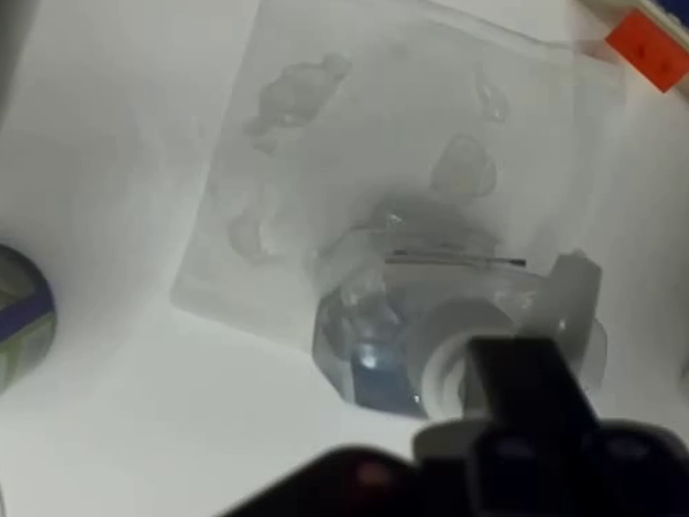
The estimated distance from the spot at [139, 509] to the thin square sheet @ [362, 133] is 15.1 cm.
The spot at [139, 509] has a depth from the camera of 34.6 cm.
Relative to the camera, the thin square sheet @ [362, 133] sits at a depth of 33.0 cm.
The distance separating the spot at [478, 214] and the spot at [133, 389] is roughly 13.1 cm.
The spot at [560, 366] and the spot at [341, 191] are 18.3 cm apart.
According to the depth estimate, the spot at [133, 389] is 34.0 cm from the camera.
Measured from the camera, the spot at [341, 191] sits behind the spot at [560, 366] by 17.6 cm.
